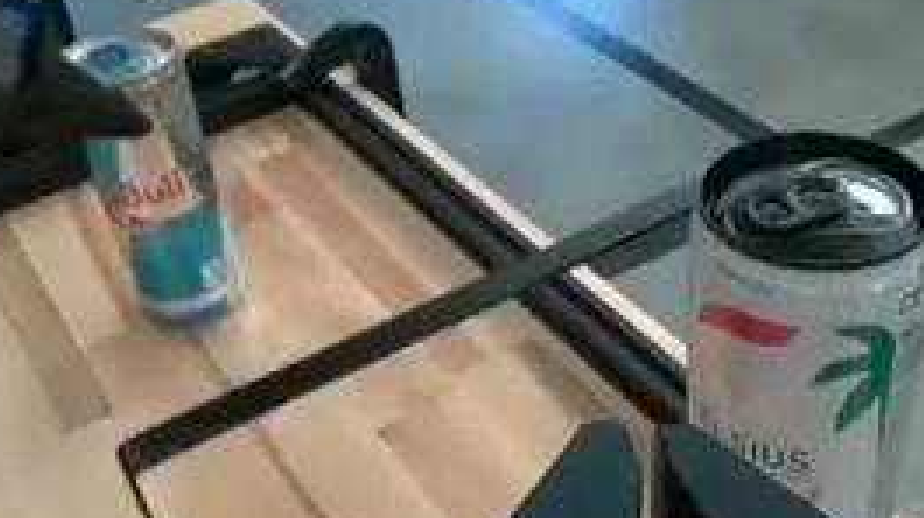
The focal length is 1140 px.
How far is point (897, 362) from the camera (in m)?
0.256
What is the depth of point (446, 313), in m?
0.551
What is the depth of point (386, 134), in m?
0.657
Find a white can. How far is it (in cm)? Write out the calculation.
Position in the image: (810, 334)
Edges: (695, 320), (920, 353)
Span in pixels = √((920 - 695)² + (353 - 320)²) = 227 px
Actual span ≈ 5.1 cm
Distance = focal length · actual span / span in pixels = 1140 · 5.1 / 227 = 25.6 cm
